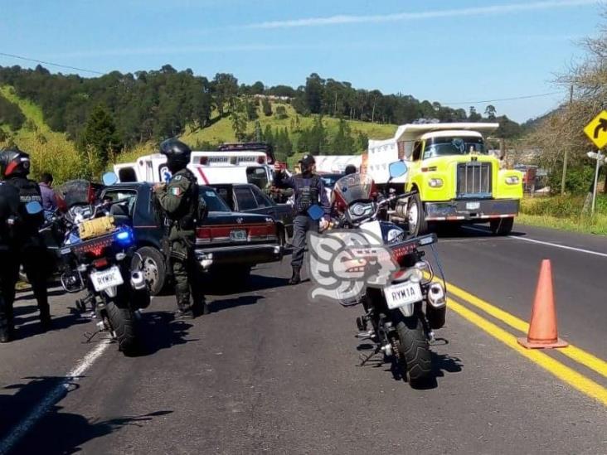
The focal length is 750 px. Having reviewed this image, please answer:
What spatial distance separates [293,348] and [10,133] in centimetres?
2775

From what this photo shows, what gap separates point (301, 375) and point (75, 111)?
2256 inches

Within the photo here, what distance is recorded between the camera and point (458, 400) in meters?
5.26

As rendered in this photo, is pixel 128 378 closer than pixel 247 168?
Yes

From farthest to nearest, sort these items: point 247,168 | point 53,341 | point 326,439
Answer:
point 247,168 → point 53,341 → point 326,439

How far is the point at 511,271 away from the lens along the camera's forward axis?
467 inches

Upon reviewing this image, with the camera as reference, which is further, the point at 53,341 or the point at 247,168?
the point at 247,168

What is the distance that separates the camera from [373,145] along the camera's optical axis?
27.2m

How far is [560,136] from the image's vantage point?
118ft

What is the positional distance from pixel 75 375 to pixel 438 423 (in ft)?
10.3

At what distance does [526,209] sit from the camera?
31297 millimetres

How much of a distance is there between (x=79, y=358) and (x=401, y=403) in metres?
3.22

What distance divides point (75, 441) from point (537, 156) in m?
41.8

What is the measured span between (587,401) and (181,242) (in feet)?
16.2

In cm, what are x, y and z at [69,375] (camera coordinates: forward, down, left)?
(630, 124, 198)

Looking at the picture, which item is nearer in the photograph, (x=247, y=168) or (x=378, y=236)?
(x=378, y=236)

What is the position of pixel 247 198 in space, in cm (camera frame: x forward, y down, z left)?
(1499, -58, 112)

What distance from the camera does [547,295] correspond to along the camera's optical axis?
22.2 feet

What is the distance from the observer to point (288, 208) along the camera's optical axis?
15.9 meters

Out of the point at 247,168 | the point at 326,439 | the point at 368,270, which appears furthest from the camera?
the point at 247,168

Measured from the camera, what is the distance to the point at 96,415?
5160 millimetres

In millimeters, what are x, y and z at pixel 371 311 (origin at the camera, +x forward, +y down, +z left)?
(5902, 661, -540)

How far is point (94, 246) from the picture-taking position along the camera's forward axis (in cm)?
716
